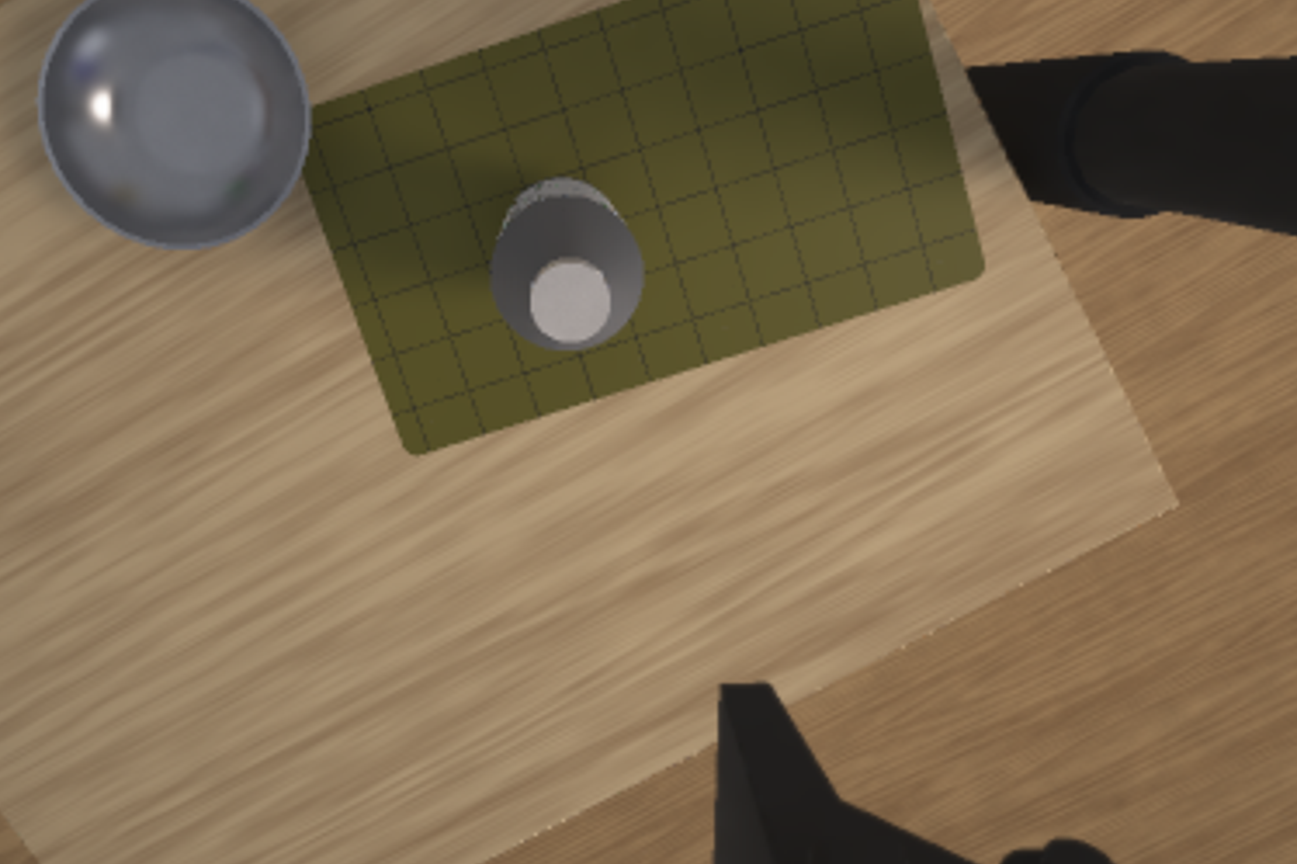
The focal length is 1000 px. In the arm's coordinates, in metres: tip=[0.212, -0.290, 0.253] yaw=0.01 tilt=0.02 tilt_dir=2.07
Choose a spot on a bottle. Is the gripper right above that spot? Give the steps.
Bottle: pixel (567, 286)
Going straight down, the gripper lands at: (492, 264)
Error right in the picture ≈ 0.031 m
Error up in the picture ≈ 0.001 m
Picture right, in the arm's axes = (cos(yaw), sin(yaw)) = (cos(0.01), sin(0.01)) = (1.000, 0.010)
Picture up, in the arm's axes = (-sin(yaw), cos(yaw)) = (-0.010, 1.000)
Move = error right × picture right + error up × picture up = 0.031 × (1.000, 0.010) + 0.001 × (-0.010, 1.000) = (0.031, 0.001) m
New position = tip + move = (0.212, -0.290) + (0.031, 0.001) = (0.243, -0.289) m
Length of the move = √(0.031² + 0.001²) = 0.031 m
Lined up (within 0.02 m)? 0.031 ≥ 0.02, so no
